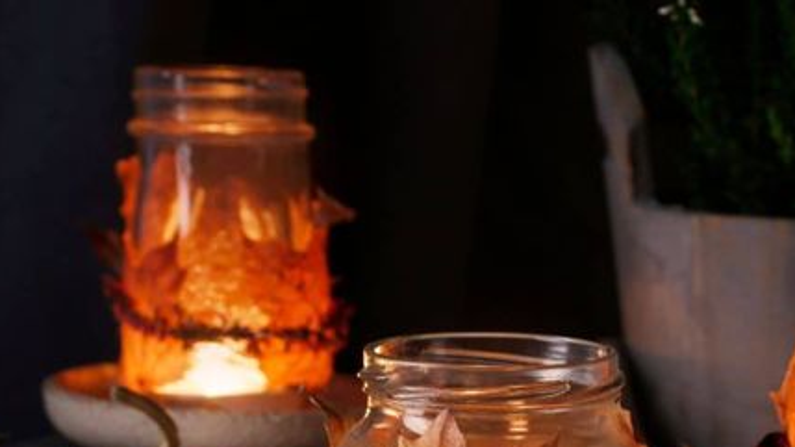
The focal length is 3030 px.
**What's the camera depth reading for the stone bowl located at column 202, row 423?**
About 1100 mm

